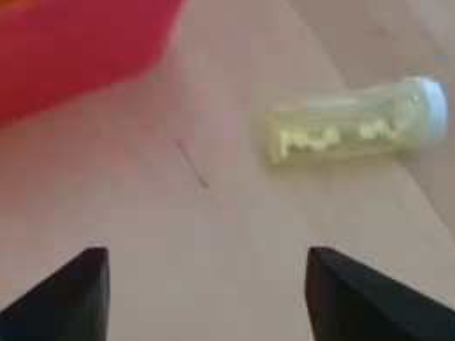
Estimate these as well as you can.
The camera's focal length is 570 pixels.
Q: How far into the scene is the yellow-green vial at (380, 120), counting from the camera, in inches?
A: 8.2 in
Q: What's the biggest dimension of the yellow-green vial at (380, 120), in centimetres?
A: 6.6 cm
